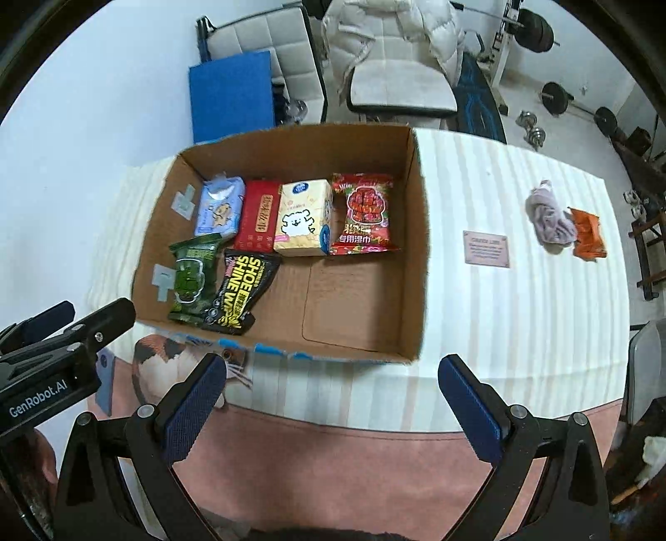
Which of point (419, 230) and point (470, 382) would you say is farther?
point (419, 230)

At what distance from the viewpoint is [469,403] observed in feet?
0.251

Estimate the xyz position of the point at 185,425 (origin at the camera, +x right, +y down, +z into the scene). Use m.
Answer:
(-0.050, 0.049, 0.068)

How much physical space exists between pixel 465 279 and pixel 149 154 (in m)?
0.847

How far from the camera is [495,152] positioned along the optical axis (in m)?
0.340

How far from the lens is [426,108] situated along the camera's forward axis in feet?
2.462

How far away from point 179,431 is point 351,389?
0.268m

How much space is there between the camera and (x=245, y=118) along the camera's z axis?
693mm

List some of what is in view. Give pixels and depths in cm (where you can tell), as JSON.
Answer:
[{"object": "yellow tissue pack", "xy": [304, 225], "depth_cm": 30.2}, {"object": "grey cloth", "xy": [550, 219]}, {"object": "cardboard box", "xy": [418, 250], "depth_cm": 23.8}, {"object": "small pink card", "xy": [486, 249], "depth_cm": 31.3}, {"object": "blue tissue pack", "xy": [219, 211], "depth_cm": 34.7}, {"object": "red wipes pack", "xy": [366, 214], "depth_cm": 30.5}]

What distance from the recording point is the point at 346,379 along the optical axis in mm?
309

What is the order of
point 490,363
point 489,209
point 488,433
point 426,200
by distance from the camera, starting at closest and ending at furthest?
1. point 488,433
2. point 426,200
3. point 490,363
4. point 489,209

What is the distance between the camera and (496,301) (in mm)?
297

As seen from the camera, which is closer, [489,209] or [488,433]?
[488,433]

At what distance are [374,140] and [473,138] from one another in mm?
228

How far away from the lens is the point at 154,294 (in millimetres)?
297

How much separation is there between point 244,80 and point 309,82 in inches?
9.93

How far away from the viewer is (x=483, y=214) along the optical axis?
0.323 meters

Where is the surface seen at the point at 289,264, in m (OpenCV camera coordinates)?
(-0.057, -0.025, 0.345)
